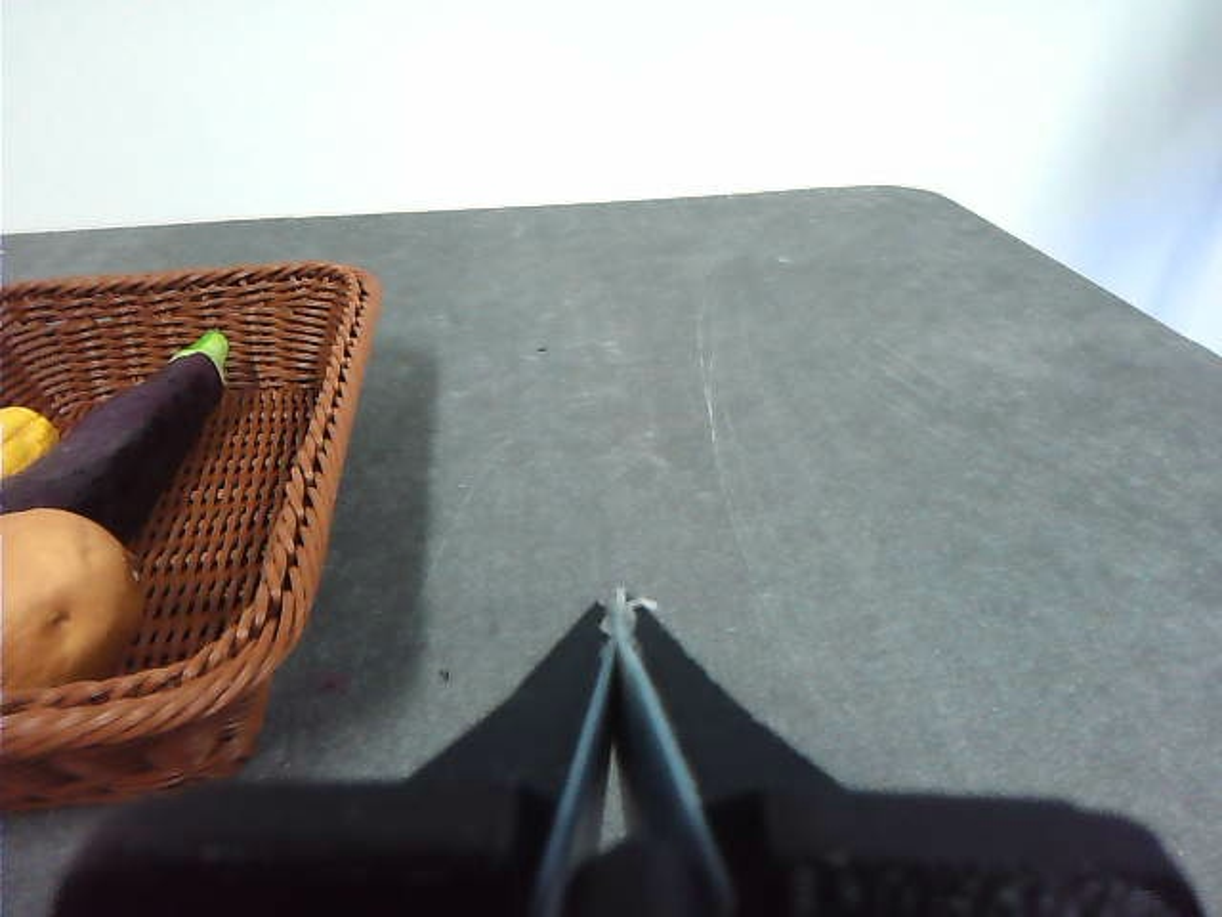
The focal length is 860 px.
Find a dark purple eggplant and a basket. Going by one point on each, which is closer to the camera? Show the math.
Dark purple eggplant: at (125, 444), depth ≈ 32.2 cm
Basket: at (230, 497), depth ≈ 36.1 cm
Comparison: 32.2 < 36.1
Answer: dark purple eggplant
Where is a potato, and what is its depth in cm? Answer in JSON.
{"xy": [58, 597], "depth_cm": 23.3}
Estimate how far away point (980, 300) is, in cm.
56.6
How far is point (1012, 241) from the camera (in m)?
0.674
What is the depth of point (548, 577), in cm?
33.4
